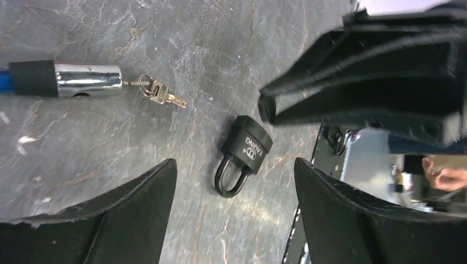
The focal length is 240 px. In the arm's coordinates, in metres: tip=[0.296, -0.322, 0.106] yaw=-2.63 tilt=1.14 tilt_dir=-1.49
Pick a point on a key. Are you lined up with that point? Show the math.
Key: at (164, 96)
Going straight down, the gripper lands at: (163, 160)
Gap right in the picture ~ -0.003 m
Gap up in the picture ~ 0.059 m
Picture right, in the arm's axes = (cos(yaw), sin(yaw)) = (cos(-2.63), sin(-2.63)) = (-0.872, -0.490)
Picture up, in the arm's axes = (-sin(yaw), cos(yaw)) = (0.490, -0.872)
Move = gap right * picture right + gap up * picture up = -0.003 * (-0.872, -0.490) + 0.059 * (0.490, -0.872) = (0.032, -0.050) m
Target = tip + move = (0.296, -0.322) + (0.032, -0.050) = (0.328, -0.372) m
Length of the move = sqrt(0.032**2 + (-0.050)**2) = 0.059 m
Lined up (within 0.02 m)? 0.059 >= 0.02, so no
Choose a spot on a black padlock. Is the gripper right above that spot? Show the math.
Black padlock: at (247, 146)
Going straight down, the gripper lands at: (163, 160)
Gap right in the picture ~ 0.086 m
Gap up in the picture ~ 0.015 m
Picture right, in the arm's axes = (cos(yaw), sin(yaw)) = (cos(-2.63), sin(-2.63)) = (-0.872, -0.490)
Picture up, in the arm's axes = (-sin(yaw), cos(yaw)) = (0.490, -0.872)
Move = gap right * picture right + gap up * picture up = 0.086 * (-0.872, -0.490) + 0.015 * (0.490, -0.872) = (-0.068, -0.055) m
Target = tip + move = (0.296, -0.322) + (-0.068, -0.055) = (0.228, -0.377) m
Length of the move = sqrt((-0.068)**2 + (-0.055)**2) = 0.087 m
Lined up (within 0.02 m)? 0.087 >= 0.02, so no
